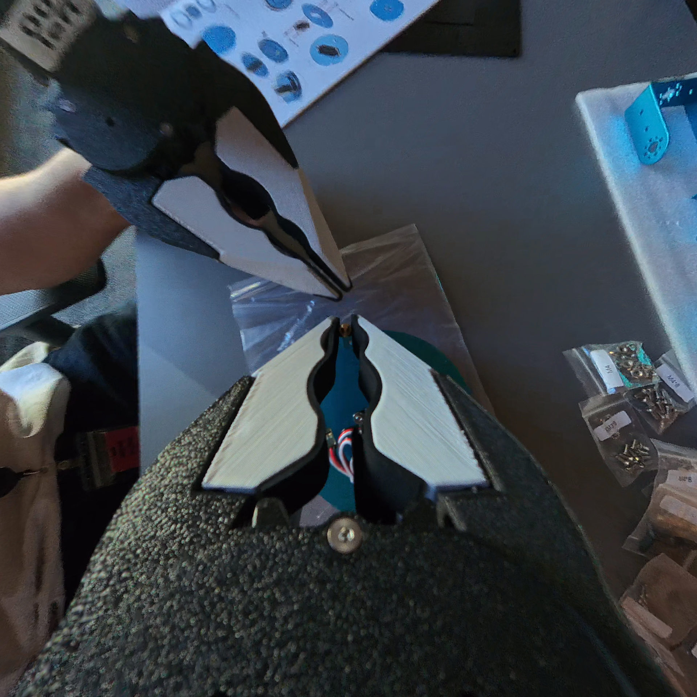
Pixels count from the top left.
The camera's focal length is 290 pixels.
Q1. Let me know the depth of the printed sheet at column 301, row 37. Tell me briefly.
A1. 0.307 m or so.

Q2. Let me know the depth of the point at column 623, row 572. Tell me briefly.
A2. 0.202 m or so.

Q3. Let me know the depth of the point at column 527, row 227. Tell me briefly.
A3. 0.259 m or so.

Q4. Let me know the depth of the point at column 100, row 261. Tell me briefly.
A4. 0.402 m or so.

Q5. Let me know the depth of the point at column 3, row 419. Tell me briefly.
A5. 0.314 m or so.

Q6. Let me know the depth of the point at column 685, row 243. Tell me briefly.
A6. 0.246 m or so.

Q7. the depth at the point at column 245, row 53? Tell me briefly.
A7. Roughly 0.306 m from the viewpoint.

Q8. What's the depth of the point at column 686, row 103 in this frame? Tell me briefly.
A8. Maybe 0.268 m.

